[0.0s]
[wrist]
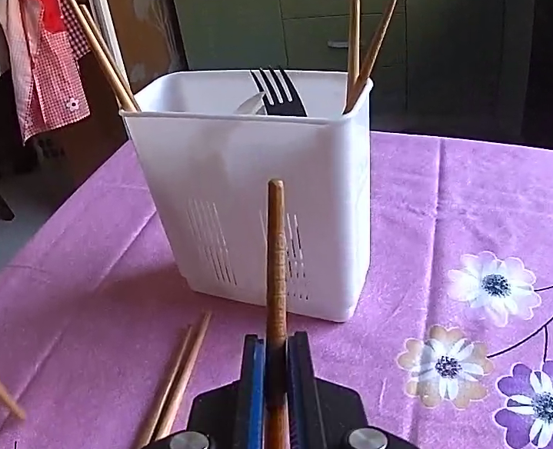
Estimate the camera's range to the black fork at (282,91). 0.286 m
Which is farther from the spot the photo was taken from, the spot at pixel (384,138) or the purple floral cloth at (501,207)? the spot at pixel (384,138)
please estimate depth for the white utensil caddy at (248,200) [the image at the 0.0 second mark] 0.274 m
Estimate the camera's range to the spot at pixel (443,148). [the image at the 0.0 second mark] 0.487 m
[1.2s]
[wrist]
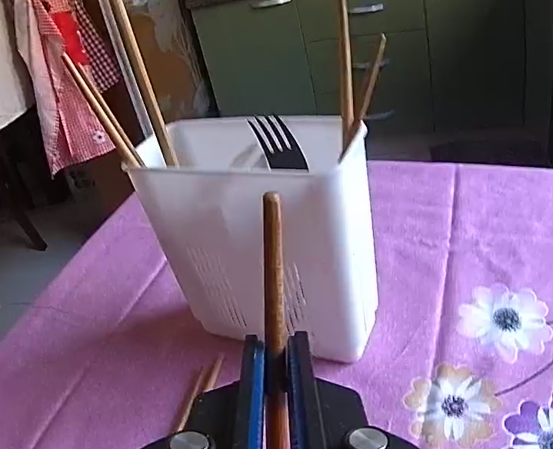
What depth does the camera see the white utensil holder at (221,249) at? 0.290 m
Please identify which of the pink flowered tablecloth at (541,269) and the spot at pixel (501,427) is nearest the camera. the spot at pixel (501,427)
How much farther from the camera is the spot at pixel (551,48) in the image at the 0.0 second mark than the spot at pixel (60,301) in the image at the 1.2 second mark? 0.786 m
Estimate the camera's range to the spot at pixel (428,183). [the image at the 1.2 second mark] 0.479 m
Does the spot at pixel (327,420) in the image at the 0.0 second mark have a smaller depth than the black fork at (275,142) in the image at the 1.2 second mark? yes
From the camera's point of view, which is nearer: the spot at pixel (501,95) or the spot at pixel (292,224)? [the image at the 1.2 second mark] the spot at pixel (292,224)
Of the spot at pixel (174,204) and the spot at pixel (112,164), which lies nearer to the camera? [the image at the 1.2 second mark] the spot at pixel (174,204)
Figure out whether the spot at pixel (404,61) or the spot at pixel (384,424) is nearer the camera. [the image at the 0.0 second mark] the spot at pixel (384,424)
